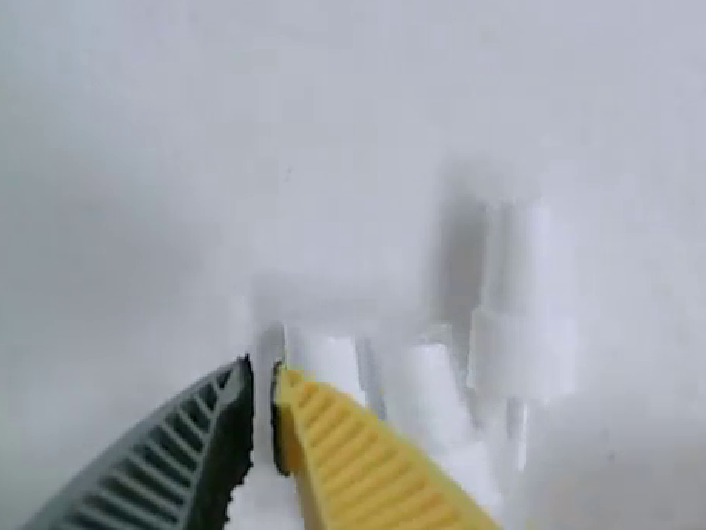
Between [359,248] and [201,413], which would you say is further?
[359,248]

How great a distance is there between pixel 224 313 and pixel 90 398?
0.038 metres

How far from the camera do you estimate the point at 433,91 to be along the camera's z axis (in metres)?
0.163

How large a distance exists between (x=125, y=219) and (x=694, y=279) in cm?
13.2

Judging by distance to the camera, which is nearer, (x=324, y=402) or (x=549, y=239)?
(x=324, y=402)

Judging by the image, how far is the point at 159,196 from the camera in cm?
16.3

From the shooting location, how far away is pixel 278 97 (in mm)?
163

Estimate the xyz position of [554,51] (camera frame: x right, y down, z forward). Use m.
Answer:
(0.046, -0.049, 0.164)

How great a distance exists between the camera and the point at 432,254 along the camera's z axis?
0.538 ft

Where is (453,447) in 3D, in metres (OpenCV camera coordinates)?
(0.024, 0.043, 0.164)

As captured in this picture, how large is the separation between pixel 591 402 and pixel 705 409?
25 millimetres

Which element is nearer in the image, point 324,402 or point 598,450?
point 324,402

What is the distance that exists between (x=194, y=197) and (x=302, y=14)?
0.163 ft

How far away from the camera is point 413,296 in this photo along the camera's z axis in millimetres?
164

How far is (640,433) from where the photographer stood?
6.50 inches

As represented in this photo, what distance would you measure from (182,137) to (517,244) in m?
0.082

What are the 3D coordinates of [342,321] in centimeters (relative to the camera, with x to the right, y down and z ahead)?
(-0.2, 1.3, 16.4)

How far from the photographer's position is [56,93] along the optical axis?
6.39 inches

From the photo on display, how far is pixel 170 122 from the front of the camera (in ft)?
0.534

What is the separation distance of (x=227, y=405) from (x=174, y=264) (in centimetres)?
5.5

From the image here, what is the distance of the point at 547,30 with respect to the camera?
0.536 ft
